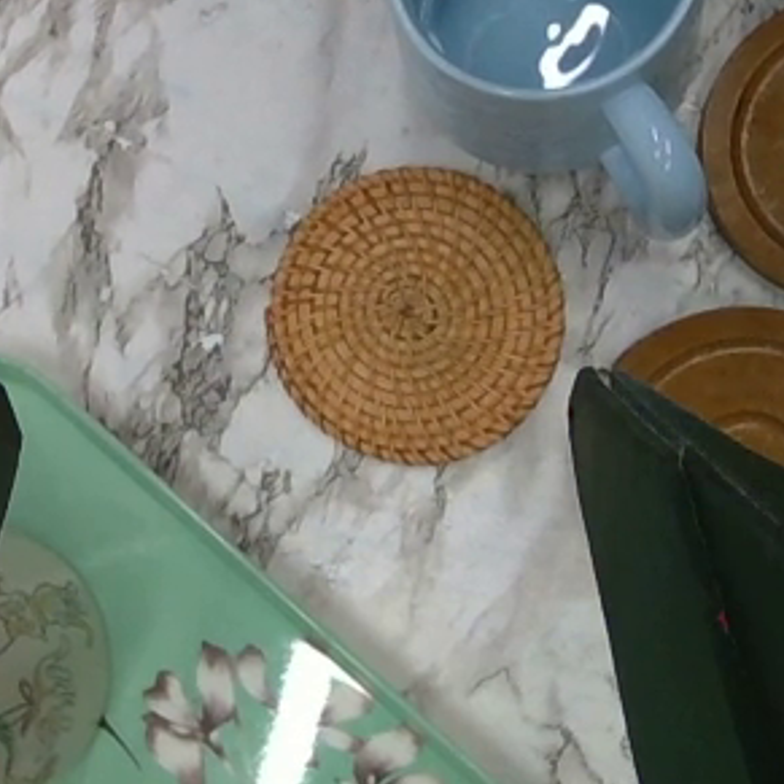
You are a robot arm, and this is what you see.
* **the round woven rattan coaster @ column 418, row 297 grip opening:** 10.6 cm.
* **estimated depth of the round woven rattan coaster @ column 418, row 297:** 38.2 cm.
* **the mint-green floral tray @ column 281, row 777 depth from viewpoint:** 37.6 cm.
